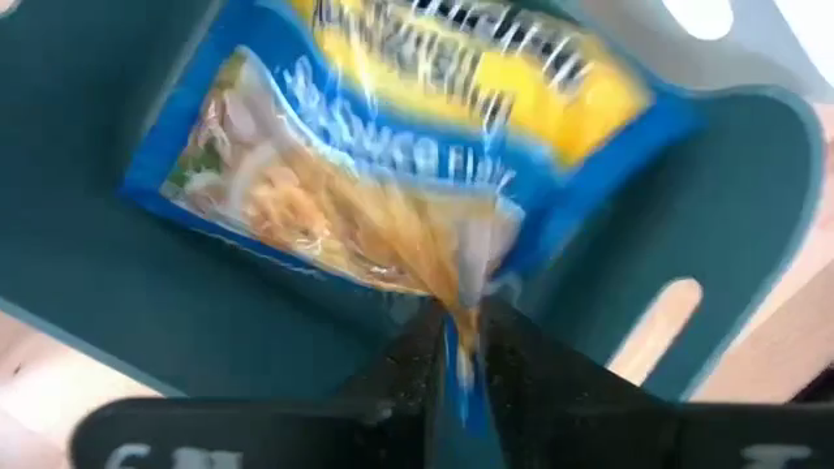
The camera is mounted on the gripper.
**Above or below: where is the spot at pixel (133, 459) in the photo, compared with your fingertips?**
The spot at pixel (133, 459) appears below the fingertips in the photo.

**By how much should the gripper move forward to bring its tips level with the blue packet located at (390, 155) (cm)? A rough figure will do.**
The blue packet located at (390, 155): 3cm.

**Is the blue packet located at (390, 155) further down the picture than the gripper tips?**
No.

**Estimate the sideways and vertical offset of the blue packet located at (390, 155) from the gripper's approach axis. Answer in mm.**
Move 19mm left and 35mm up.

